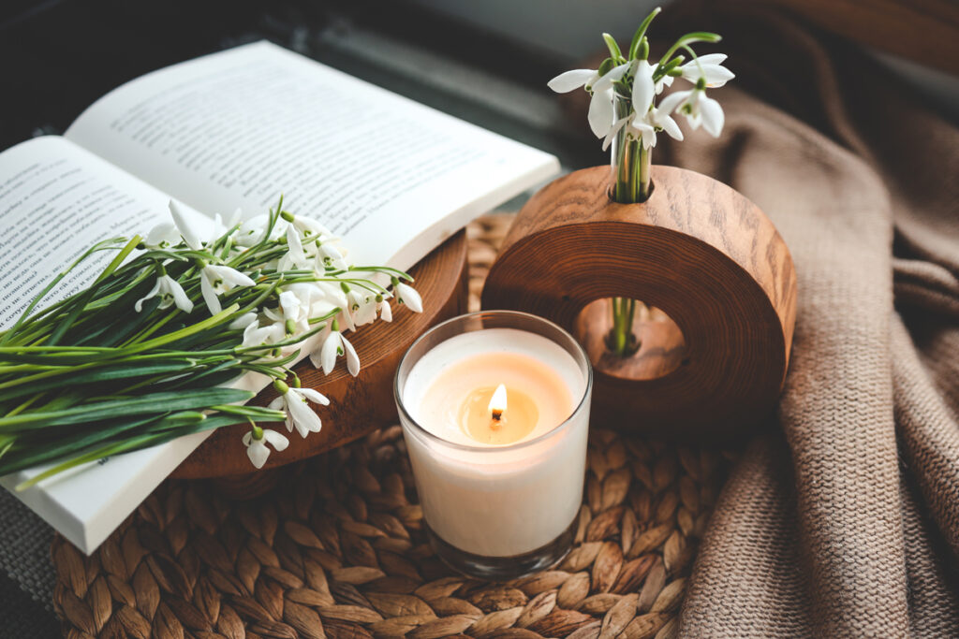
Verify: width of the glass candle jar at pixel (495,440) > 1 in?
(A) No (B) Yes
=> (B) Yes
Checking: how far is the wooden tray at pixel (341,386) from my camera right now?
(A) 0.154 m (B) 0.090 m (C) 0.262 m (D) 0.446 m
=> (D) 0.446 m
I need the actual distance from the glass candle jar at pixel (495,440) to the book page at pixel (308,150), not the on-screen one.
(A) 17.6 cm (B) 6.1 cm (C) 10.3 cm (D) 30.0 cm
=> (A) 17.6 cm
